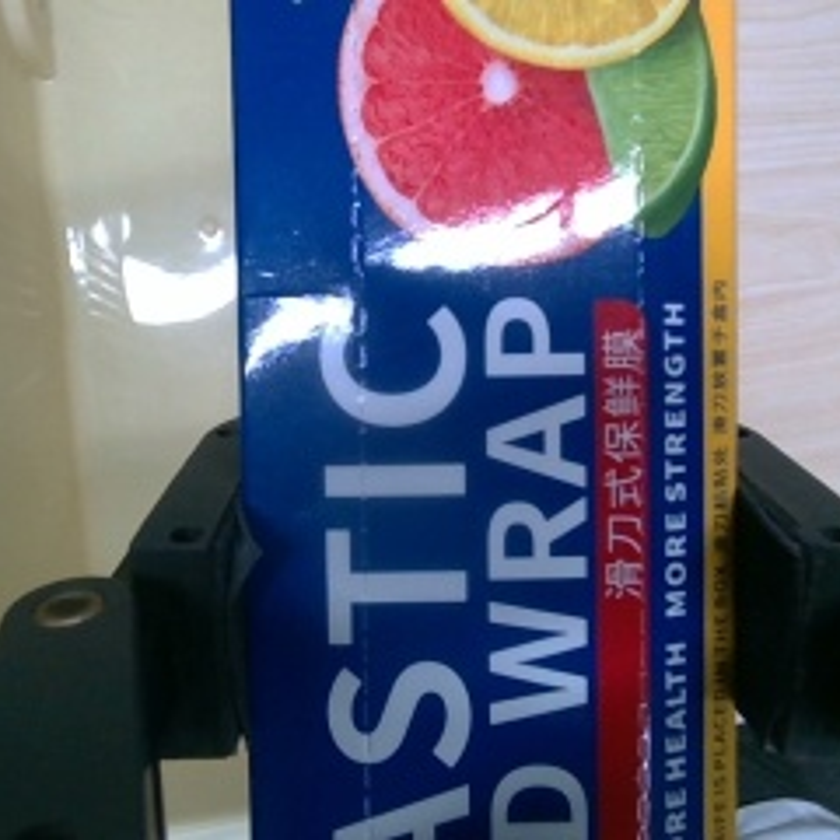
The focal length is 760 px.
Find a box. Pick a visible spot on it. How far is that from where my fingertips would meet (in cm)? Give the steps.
Where the fingertips would meet: at (464, 470), depth ~ 11.4 cm
Box: at (484, 166), depth ~ 8.1 cm
Ahead = object depth - fingertip depth = 8.1 - 11.4 = -3.3 cm
Right of the fingertips ~ 0.0 cm
Down from the fingertips ~ -3.5 cm
Total distance = sqrt(ahead**2 + right**2 + down**2) = sqrt((-3.3)**2 + 0.0**2 + (-3.5)**2) = 4.8 cm
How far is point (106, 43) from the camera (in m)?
0.34
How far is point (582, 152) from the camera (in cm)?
8.2
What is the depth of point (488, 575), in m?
0.08
